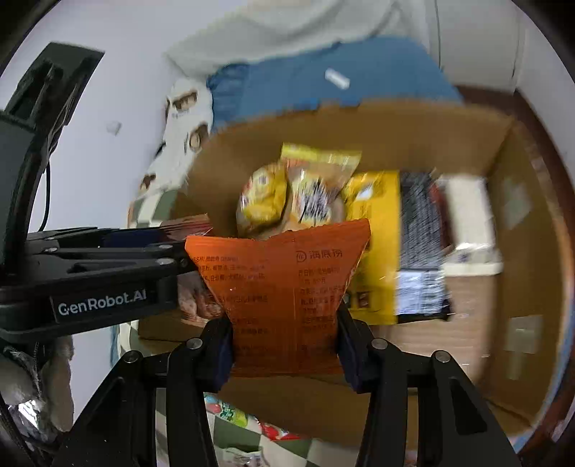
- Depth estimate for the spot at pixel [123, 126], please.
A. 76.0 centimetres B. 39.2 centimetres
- A
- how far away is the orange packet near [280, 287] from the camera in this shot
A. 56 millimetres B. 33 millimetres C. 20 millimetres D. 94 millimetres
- D
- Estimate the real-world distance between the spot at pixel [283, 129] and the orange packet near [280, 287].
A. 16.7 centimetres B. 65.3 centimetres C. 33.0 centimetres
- A
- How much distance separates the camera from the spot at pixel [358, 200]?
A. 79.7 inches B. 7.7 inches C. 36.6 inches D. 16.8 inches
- B
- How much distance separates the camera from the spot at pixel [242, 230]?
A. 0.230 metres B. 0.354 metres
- A
